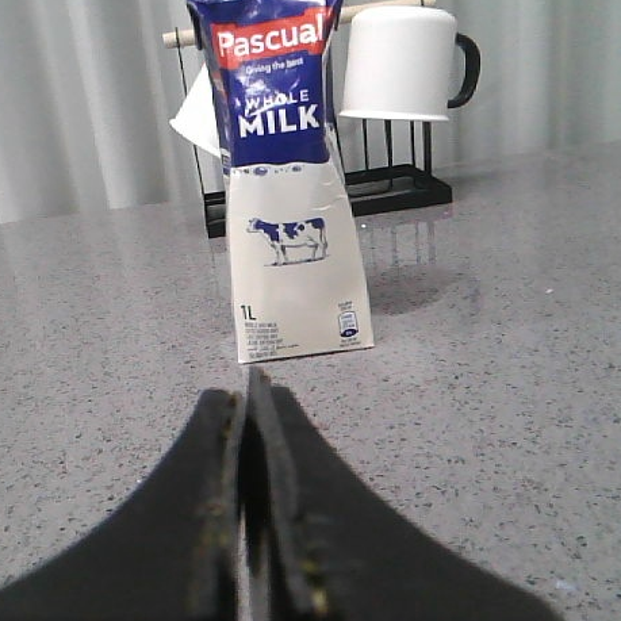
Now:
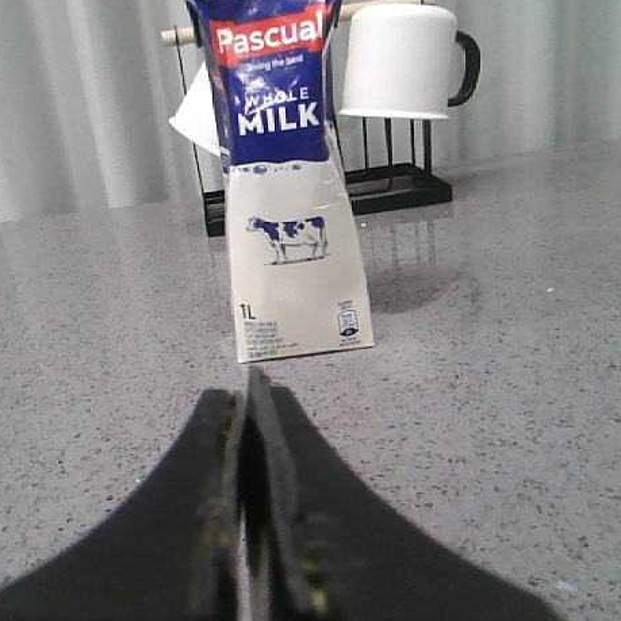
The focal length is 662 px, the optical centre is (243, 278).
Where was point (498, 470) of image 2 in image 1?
[497, 470]
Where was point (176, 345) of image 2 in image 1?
[177, 346]
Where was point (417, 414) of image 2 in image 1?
[416, 415]
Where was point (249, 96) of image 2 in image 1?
[250, 99]
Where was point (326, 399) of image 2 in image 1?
[326, 400]
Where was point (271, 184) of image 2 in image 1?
[271, 186]
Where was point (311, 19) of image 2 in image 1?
[312, 22]
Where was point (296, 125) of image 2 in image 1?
[297, 127]
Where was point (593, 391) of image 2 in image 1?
[592, 392]
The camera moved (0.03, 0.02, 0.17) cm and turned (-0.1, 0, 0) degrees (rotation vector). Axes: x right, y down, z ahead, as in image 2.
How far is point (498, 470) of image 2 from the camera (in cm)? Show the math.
Match in image 1: (497, 470)
Lens distortion: small
Corrected for the turn = (497, 470) rotated by (0.1, 0, 0) degrees = (497, 469)
Shift in x = 497 - 498 = -1 px, too small to triangulate
Depth ≈ 25.2 cm
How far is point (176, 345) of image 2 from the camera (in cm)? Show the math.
Match in image 1: (177, 346)
Lens distortion: small
Corrected for the turn = (177, 346) rotated by (0.1, 0, 0) degrees = (177, 345)
Shift in x = 177 - 176 = 1 px, too small to triangulate
Depth ≈ 39.8 cm
